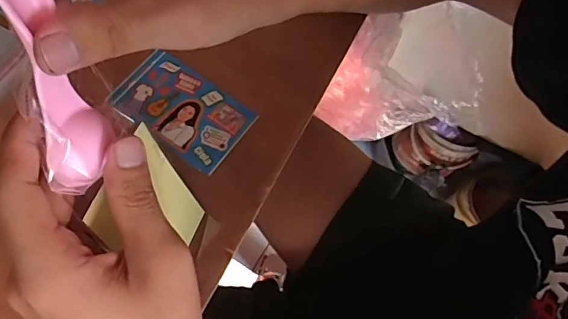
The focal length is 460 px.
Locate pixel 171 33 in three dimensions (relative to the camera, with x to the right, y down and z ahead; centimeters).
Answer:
(-4.4, -4.9, 17.7)

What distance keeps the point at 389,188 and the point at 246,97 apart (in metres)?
0.225

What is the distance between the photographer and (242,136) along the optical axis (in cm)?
34.5

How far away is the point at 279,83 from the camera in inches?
14.58

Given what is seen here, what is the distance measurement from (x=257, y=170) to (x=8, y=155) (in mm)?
183

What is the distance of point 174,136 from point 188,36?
168 millimetres

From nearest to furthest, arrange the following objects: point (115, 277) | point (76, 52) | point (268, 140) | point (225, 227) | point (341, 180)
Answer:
point (76, 52)
point (115, 277)
point (225, 227)
point (268, 140)
point (341, 180)

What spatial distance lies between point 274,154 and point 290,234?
17.9 centimetres

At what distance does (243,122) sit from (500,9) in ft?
0.713

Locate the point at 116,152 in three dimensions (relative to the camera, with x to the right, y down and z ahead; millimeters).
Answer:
(-73, -3, 199)

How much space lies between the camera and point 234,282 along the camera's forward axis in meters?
1.232

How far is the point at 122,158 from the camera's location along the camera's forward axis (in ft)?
0.656

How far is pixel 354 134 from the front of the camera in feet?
2.358

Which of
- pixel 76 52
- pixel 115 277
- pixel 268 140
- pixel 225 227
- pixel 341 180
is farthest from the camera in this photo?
pixel 341 180

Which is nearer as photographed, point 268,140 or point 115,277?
point 115,277

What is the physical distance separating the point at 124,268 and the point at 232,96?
0.191 metres

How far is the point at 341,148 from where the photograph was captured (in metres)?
0.507

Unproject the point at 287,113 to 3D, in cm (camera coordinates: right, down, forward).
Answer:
(0.2, -3.6, 35.9)

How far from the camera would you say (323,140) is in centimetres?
50.1

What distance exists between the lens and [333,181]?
1.620ft

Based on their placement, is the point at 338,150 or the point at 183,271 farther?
the point at 338,150

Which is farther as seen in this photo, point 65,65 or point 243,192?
point 243,192

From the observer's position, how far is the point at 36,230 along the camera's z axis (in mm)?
176
